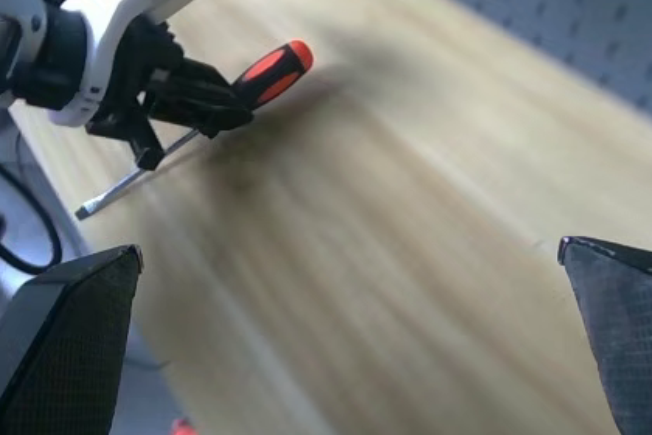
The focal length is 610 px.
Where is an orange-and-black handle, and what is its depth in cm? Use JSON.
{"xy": [284, 64], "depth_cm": 37.7}
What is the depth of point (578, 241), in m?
0.10
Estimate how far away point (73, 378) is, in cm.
7.6
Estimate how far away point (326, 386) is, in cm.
30.1
